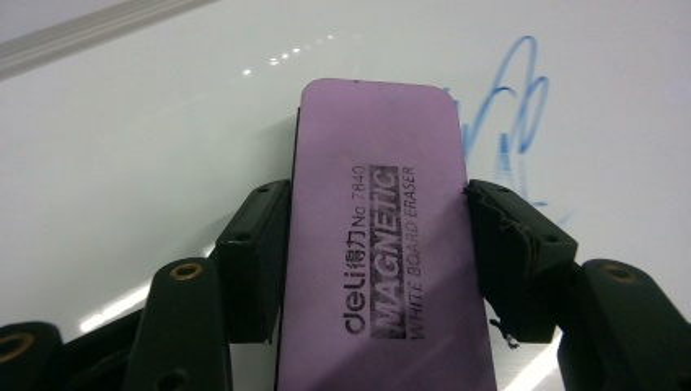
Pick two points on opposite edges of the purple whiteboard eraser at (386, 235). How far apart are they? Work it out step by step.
Physical span ≈ 4.4 cm
Edges: (290, 235), (470, 235)
Apparent span = 470 - 290 = 180 px
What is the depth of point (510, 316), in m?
0.072
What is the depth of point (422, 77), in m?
0.157
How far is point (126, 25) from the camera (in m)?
0.153
